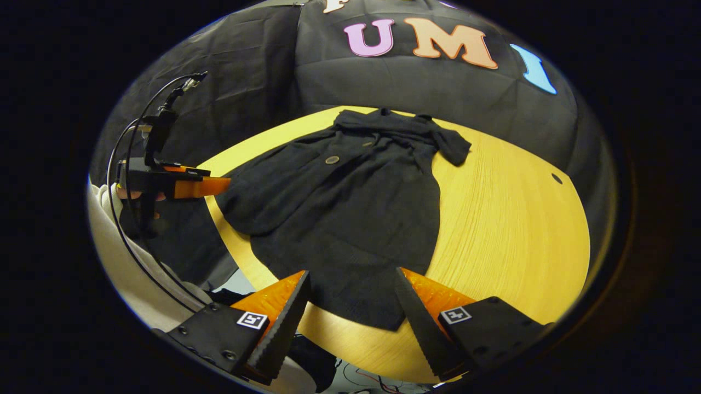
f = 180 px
Prompt: Checking: how far is the spot at pixel <314, 230> from my camera right now in mm? Roughly is fine.
Response: 209 millimetres

Prompt: Checking: how far is the spot at pixel <436, 193> from my camera right now in mm? Roughly is fine.
Response: 232 millimetres

Prompt: Checking: how far is the spot at pixel <251, 233> from my camera right now in mm? Roughly is fine.
Response: 207 millimetres

Prompt: Checking: how far is the spot at pixel <267, 167> from my camera right now in mm? Roughly is fine.
Response: 308 millimetres

Prompt: Checking: how far is the spot at pixel <372, 329> from my camera right now in mm? Roughly is fine.
Response: 126 millimetres

Prompt: Checking: how far is the spot at pixel <426, 242> from my camera right now in mm? Roughly is fine.
Response: 185 millimetres

Prompt: Depth reading at the spot at pixel <382, 272> in mm? Roughly is fine.
Response: 165 millimetres

